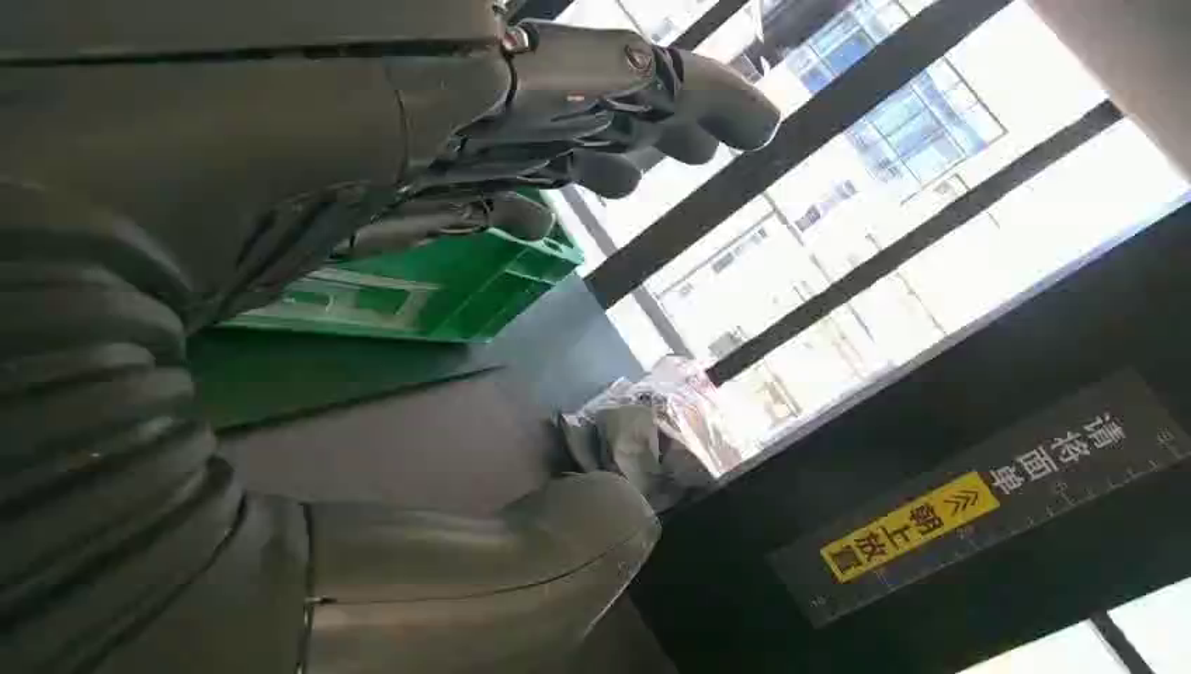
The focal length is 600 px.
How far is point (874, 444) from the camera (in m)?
0.369
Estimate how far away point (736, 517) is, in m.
0.406
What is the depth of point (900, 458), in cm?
36.3
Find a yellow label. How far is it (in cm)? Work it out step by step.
Position in the image: (961, 501)
Opposite edges: (829, 567), (988, 487)
Span in the image = sqrt((988 - 829)^2 + (567 - 487)^2) = 178 px
Real span ≈ 10.6 cm
Depth = focal length * real span / span in the image = 600 * 10.6 / 178 = 35.7 cm
